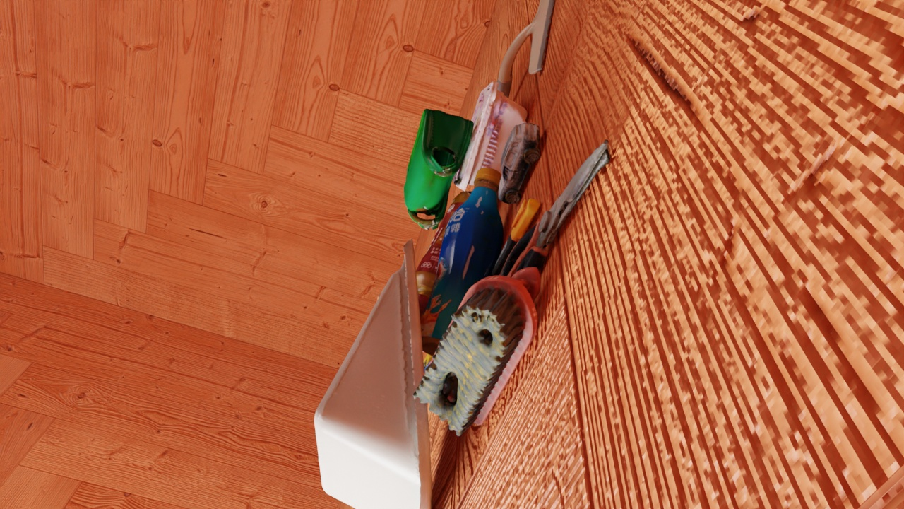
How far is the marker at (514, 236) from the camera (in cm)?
61.7
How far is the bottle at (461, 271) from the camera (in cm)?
69.6
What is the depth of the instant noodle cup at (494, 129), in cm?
85.9
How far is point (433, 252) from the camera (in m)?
0.764
